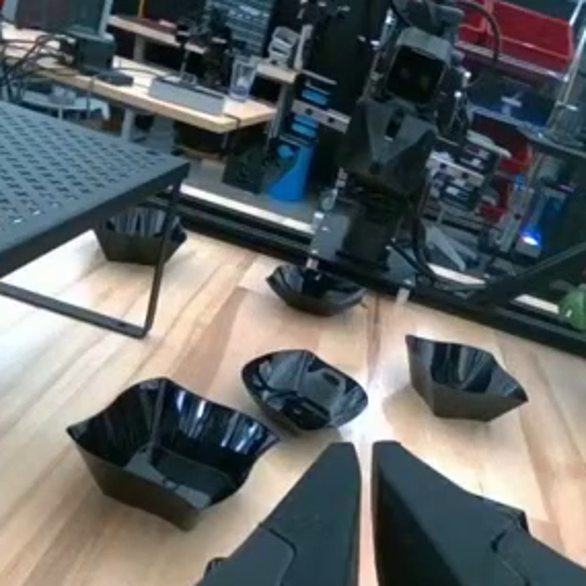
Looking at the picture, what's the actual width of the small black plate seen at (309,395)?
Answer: 3.1 inches
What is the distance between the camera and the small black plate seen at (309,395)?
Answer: 17.4 inches
